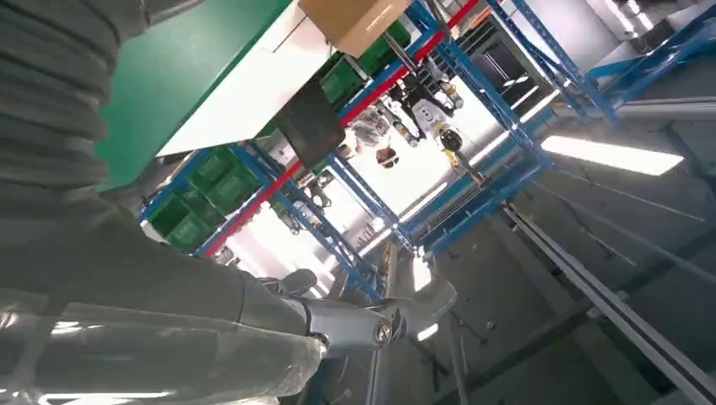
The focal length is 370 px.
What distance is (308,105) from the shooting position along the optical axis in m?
1.875

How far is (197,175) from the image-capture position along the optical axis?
2.704 m

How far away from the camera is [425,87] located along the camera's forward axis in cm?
348.0

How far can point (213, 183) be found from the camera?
8.941 feet

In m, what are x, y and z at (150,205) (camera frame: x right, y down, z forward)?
(-1.547, 0.004, 2.707)

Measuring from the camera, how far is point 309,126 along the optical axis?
1.890 m

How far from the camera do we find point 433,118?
343.6 cm

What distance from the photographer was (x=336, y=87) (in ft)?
8.089

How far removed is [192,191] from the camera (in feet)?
9.043

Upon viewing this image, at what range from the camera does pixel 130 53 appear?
486mm
